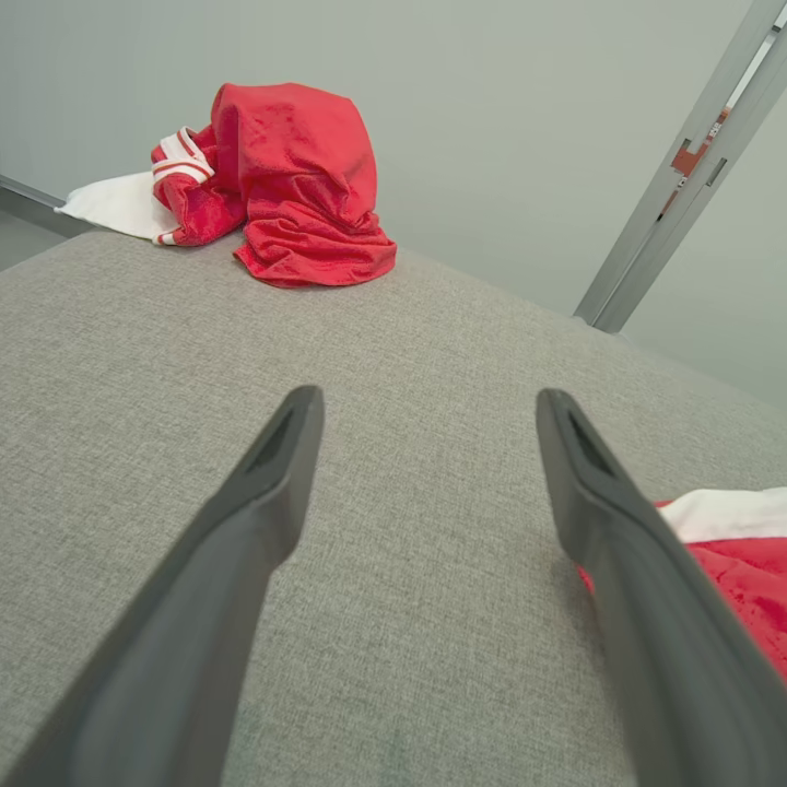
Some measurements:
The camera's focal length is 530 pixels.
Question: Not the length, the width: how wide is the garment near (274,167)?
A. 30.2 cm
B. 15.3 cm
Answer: B

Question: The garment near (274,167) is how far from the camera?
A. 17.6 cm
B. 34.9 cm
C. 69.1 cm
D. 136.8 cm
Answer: B

